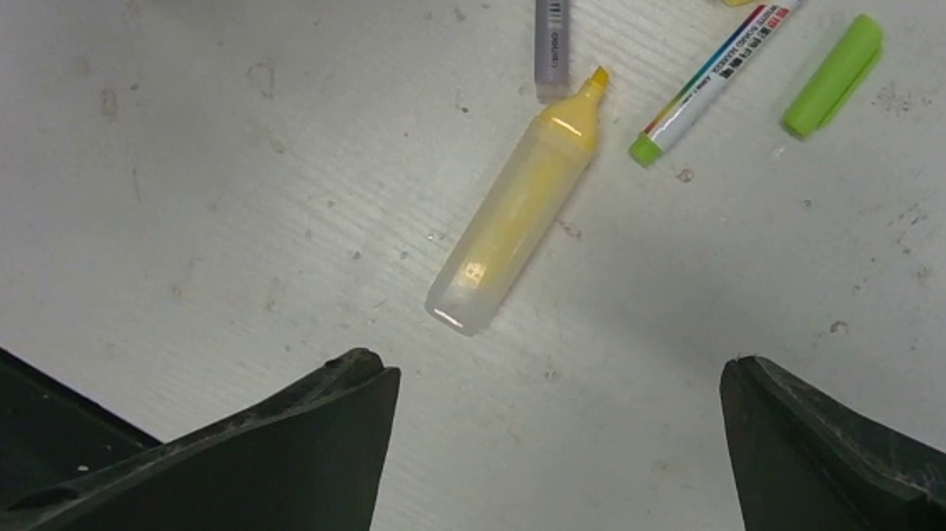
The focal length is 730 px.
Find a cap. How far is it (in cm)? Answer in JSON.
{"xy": [844, 69], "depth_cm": 23.9}
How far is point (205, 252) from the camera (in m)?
0.27
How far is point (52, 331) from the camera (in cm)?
28.2
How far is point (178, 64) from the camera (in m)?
0.26
